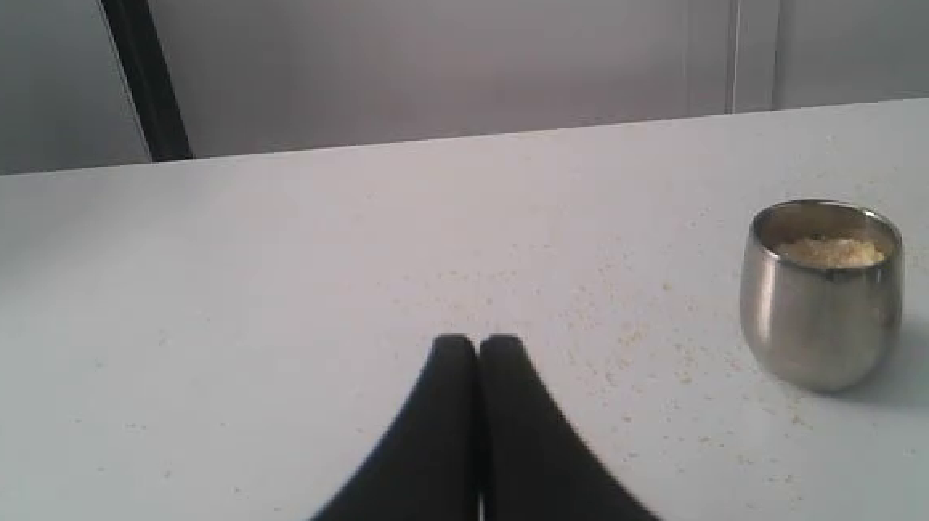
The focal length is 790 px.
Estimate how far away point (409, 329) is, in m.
0.47
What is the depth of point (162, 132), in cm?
111.3
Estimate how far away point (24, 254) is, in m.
0.62
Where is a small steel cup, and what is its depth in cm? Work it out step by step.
Position in the image: (822, 326)
Endpoints: (813, 389), (830, 202)
Apparent size = sqrt((830 - 813)^2 + (389 - 202)^2) = 188 px
True size: about 9.5 cm
Depth = focal length * true size / apparent size = 790 * 9.5 / 188 = 39.9 cm
